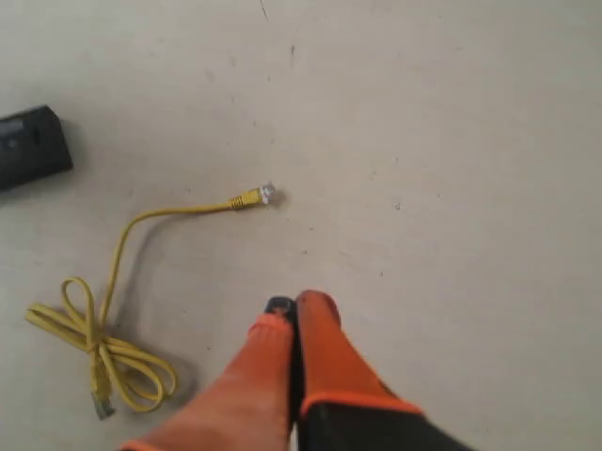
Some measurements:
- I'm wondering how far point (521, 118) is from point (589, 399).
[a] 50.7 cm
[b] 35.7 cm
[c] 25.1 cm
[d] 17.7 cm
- c
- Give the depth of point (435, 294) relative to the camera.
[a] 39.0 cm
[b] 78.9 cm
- a
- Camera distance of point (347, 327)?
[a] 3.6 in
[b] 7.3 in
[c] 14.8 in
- c
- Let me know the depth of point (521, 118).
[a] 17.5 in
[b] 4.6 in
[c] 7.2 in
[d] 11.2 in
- a
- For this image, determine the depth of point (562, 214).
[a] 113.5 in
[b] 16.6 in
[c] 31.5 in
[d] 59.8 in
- b
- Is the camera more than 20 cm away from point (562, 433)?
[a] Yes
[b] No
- a
